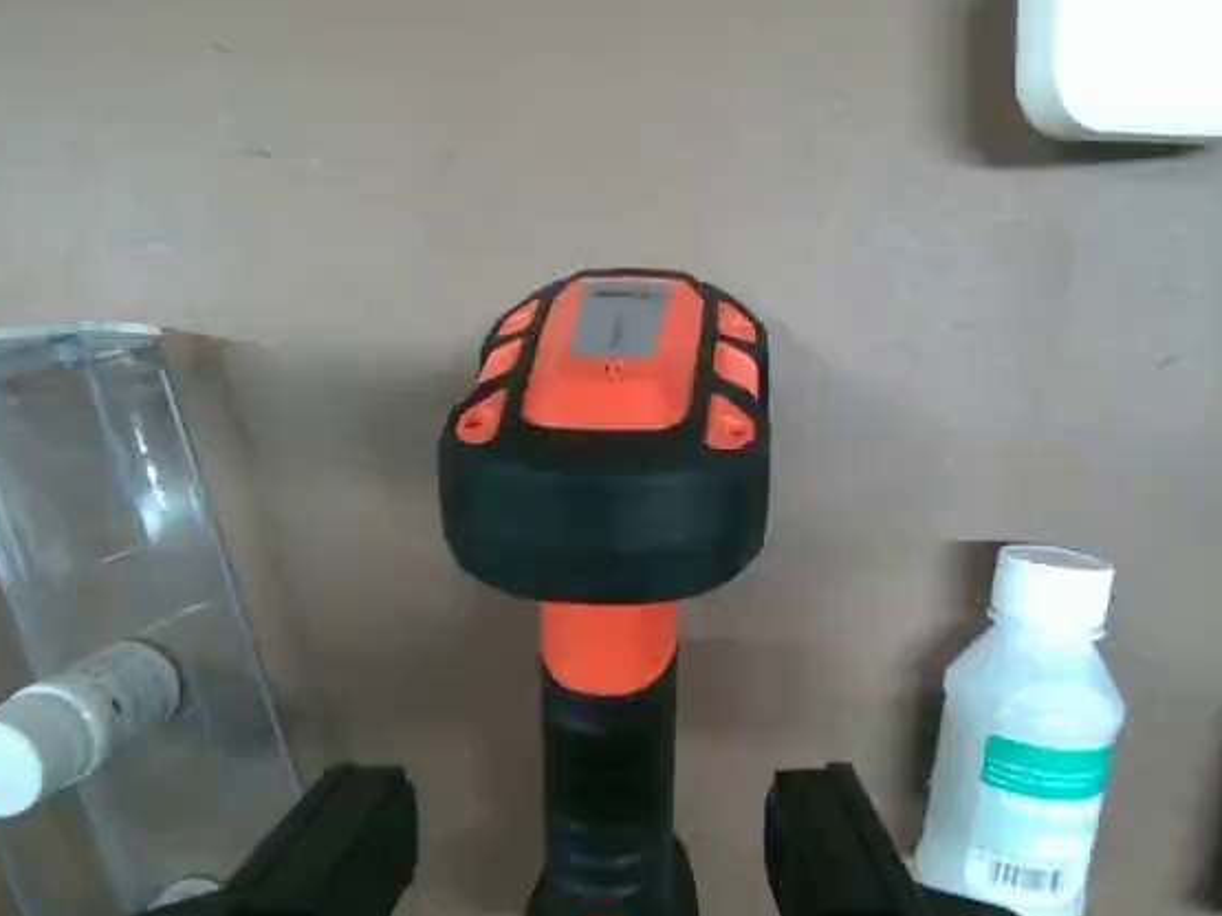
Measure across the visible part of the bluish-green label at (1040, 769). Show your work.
Actual size ≈ 3.2 cm
Endpoints: (986, 765), (1109, 776)
Size in pixels = sqrt((1109 - 986)^2 + (776 - 765)^2) = 123 px
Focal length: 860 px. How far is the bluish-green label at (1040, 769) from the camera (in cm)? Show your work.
Depth = focal length * actual size / size in pixels = 860 * 3.2 / 123 = 22.4 cm
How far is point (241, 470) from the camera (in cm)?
25.7
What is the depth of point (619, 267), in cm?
23.8
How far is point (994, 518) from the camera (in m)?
0.247
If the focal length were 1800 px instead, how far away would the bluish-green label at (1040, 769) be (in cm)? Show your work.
Depth = focal length * actual size / size in pixels = 1800 * 3.2 / 123 = 46.8 cm
